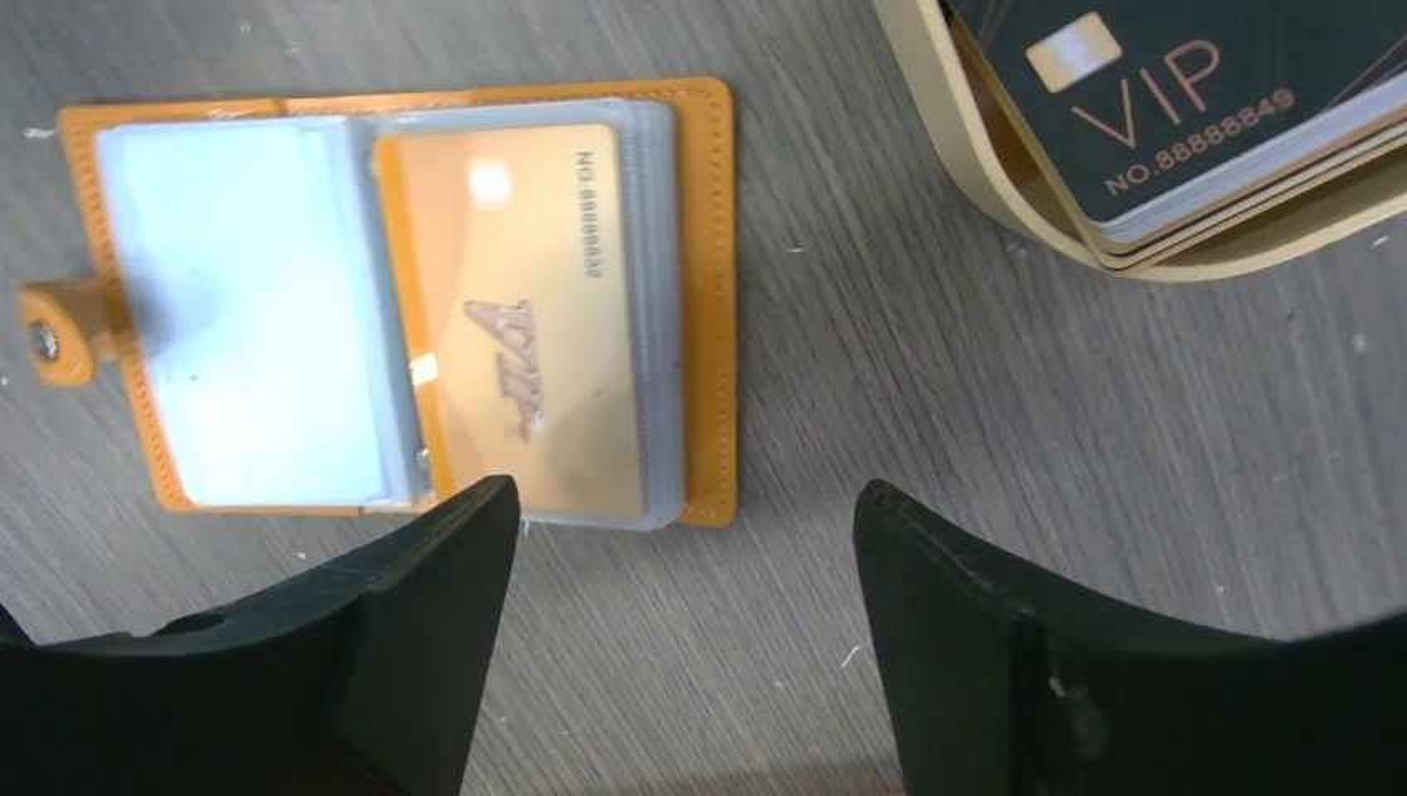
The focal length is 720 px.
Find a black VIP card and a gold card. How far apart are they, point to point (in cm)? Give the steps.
Black VIP card: at (1155, 87), depth ≈ 10.3 cm
Gold card: at (500, 198), depth ≈ 14.6 cm
Gap in the image plane ≈ 10.7 cm
Depth gap = 14.6 - 10.3 = 4.3 cm
Total distance = √(gap in the image plane² + depth gap²) = √(10.7² + 4.3²) = 11.5 cm
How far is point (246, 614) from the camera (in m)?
0.078
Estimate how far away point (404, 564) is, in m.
0.096
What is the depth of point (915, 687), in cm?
10.9
